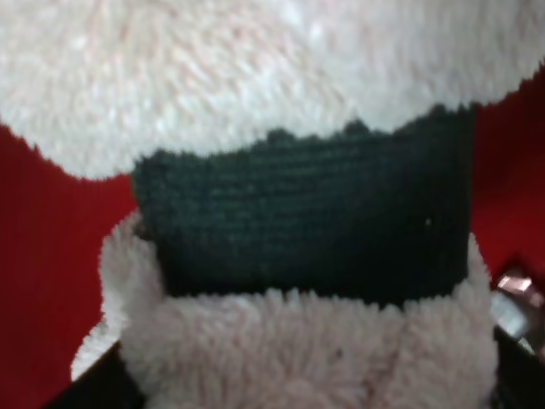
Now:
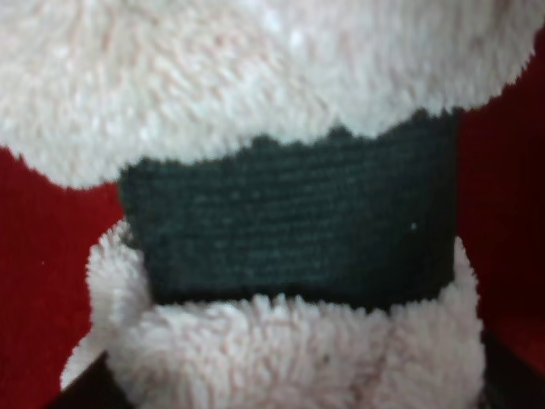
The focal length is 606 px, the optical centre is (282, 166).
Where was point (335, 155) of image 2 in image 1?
moved
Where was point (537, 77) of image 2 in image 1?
out of view
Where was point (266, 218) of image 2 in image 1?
moved
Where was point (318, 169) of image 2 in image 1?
moved
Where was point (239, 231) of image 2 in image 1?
moved
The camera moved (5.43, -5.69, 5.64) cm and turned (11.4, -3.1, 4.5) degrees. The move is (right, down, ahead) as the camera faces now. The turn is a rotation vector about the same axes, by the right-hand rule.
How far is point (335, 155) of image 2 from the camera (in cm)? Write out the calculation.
In image 1: it moved, so can't triangulate
Estimated depth ≈ 7.2 cm
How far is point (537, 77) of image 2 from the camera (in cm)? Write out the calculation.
In image 1: out of view, so can't triangulate
Estimated depth ≈ 19.1 cm
